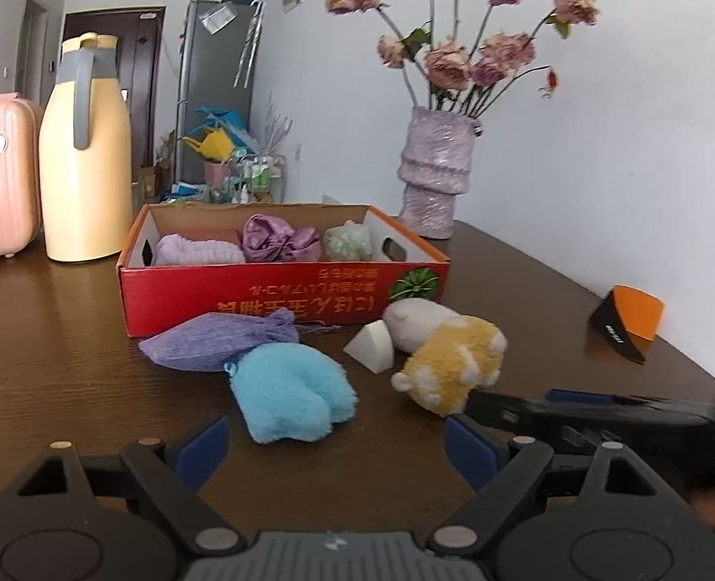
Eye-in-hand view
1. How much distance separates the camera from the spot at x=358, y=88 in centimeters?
141.9 cm
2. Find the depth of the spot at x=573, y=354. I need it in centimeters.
43.6 cm
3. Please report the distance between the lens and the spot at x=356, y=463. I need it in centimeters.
25.2 cm
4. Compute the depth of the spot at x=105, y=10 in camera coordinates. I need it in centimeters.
301.6 cm
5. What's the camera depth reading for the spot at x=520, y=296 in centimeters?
57.4 cm
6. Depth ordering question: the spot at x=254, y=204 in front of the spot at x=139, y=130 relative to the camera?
yes
